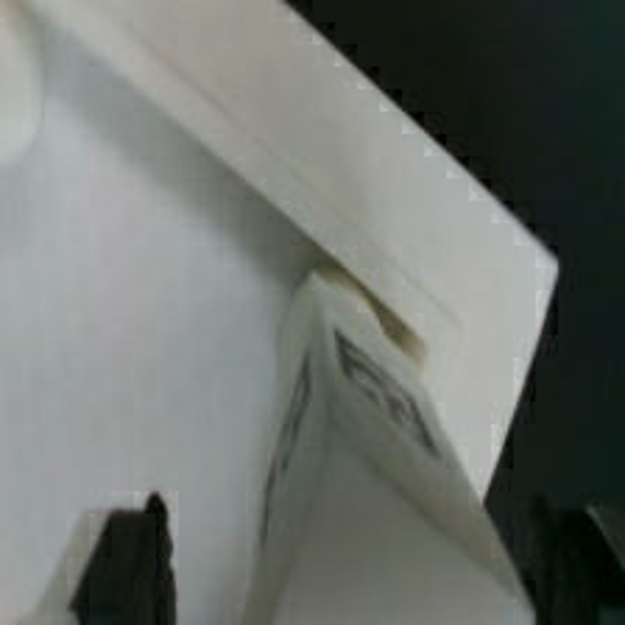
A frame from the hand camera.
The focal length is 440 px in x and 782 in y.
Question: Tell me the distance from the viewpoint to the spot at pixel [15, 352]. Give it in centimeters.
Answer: It's 14.4 centimeters away.

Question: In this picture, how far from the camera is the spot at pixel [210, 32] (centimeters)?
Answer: It's about 11.0 centimeters away.

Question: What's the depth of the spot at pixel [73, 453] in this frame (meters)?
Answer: About 0.149 meters.

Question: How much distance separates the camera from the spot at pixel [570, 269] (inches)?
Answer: It's roughly 5.9 inches from the lens.

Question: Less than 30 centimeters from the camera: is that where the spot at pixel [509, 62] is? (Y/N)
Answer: Y

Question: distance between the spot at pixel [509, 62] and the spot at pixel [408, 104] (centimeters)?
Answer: Straight line: 3.3 centimeters.

